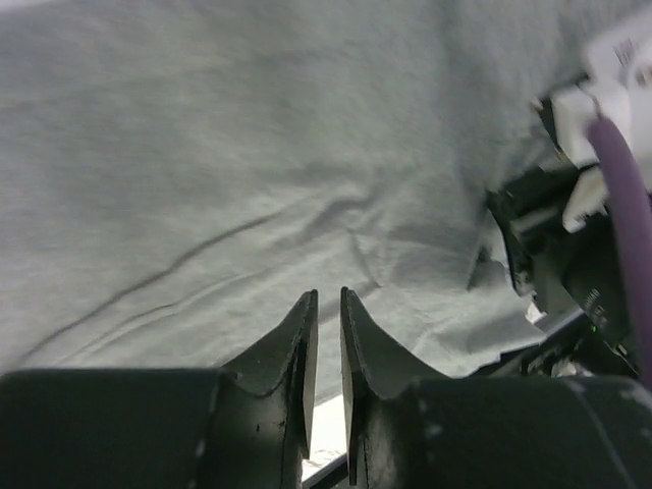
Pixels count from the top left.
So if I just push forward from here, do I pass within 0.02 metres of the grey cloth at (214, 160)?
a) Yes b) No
b

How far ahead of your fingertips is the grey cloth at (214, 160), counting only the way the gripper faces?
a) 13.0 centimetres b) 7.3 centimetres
b

